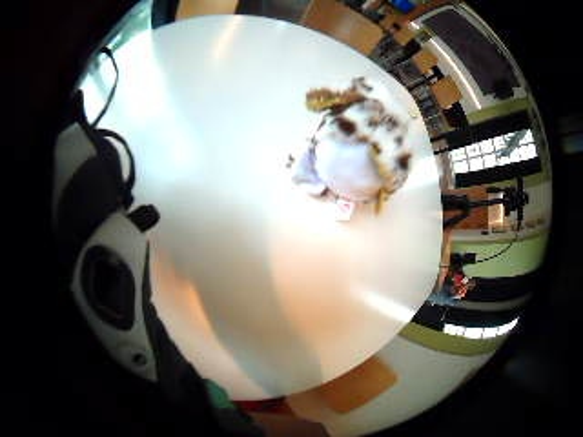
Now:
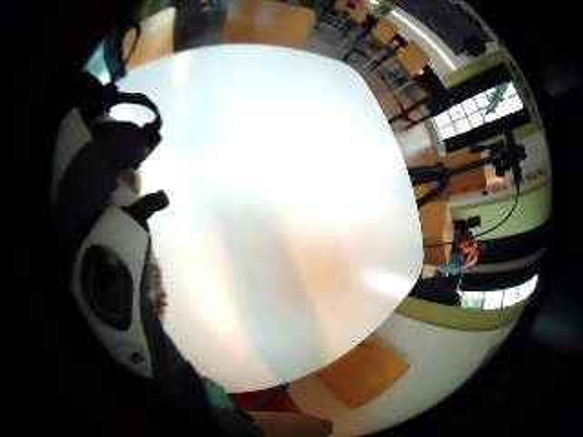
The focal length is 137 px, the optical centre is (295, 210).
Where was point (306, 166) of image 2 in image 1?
[406, 189]
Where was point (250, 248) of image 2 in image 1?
[371, 244]
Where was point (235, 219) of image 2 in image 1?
[369, 216]
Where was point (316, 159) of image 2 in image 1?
[409, 186]
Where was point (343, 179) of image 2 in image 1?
[418, 206]
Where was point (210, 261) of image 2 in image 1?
[342, 250]
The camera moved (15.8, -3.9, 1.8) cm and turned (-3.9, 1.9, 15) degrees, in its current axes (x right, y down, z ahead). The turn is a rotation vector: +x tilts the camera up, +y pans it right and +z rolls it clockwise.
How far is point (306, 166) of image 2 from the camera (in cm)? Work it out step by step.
In image 1: (406, 189)
Lens distortion: too large to triangulate
Depth by eye ≈ 18.7 cm
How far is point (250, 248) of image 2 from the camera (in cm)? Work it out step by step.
In image 1: (371, 244)
Lens distortion: too large to triangulate
Depth by eye ≈ 15.6 cm
